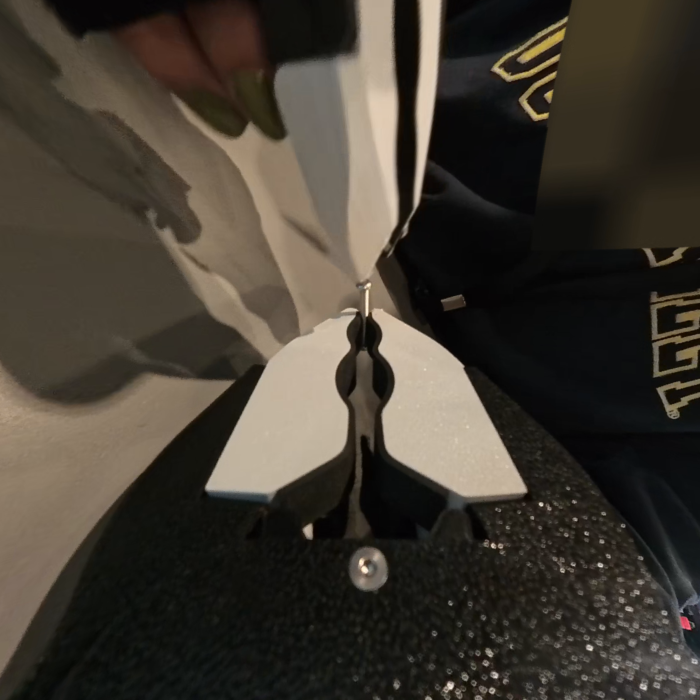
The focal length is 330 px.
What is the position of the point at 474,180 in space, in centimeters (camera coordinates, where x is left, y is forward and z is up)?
(-7.5, 19.2, 10.2)

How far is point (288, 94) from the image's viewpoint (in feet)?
0.188

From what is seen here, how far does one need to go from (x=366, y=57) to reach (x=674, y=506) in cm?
27.8

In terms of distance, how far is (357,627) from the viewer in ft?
0.150

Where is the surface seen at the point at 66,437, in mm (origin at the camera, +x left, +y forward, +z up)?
(65, 82, -20)

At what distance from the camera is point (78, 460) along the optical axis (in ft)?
0.270

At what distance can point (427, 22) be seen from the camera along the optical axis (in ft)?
0.263

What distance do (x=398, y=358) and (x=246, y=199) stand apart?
99mm

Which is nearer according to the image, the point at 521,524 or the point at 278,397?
the point at 521,524

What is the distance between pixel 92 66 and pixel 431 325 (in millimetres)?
212

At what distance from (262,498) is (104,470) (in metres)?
0.047

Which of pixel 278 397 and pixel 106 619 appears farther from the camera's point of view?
pixel 278 397

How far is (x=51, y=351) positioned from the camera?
0.083 m

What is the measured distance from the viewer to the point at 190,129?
0.129 metres

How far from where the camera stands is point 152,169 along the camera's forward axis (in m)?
0.113

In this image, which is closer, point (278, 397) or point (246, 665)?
point (246, 665)

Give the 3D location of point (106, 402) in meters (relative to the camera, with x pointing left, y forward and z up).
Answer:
(0.061, 0.089, -0.013)

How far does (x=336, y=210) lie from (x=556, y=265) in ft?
0.501

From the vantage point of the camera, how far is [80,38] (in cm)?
10.5

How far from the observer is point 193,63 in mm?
67

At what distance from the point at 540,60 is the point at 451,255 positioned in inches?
4.24
